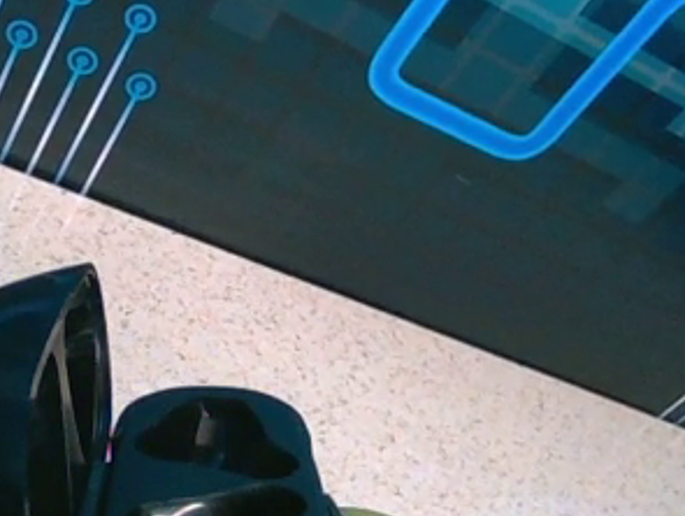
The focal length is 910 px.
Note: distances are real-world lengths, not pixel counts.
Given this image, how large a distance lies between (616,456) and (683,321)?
110 mm

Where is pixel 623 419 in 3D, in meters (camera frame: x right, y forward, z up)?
(0.215, 0.745, -0.125)

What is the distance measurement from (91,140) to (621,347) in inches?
16.70

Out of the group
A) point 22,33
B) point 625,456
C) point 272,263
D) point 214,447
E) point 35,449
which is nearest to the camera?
point 35,449

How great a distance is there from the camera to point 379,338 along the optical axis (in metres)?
0.632

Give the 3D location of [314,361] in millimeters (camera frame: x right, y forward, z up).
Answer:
(-19, 575, -65)

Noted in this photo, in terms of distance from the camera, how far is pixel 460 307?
0.669m

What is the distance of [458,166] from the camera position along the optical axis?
23.06 inches

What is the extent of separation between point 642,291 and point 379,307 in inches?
7.30

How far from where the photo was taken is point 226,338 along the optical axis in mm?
541

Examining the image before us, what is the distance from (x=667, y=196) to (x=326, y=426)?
27.2 cm

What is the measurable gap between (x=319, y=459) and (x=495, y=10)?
26.9cm

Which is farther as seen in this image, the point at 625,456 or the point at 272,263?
the point at 625,456

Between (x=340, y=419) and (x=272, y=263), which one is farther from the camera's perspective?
(x=272, y=263)

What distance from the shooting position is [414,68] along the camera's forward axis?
53.4 centimetres

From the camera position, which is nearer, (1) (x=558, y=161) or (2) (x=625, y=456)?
(1) (x=558, y=161)

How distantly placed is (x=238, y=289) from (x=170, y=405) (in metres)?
0.488

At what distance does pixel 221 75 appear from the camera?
0.519m

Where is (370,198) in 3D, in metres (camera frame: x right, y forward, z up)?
(0.016, 0.594, 0.038)

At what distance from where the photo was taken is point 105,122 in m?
0.528

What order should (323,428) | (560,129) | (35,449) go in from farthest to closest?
(560,129)
(323,428)
(35,449)

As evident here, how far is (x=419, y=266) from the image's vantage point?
638mm

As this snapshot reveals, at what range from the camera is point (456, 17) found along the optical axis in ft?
1.694
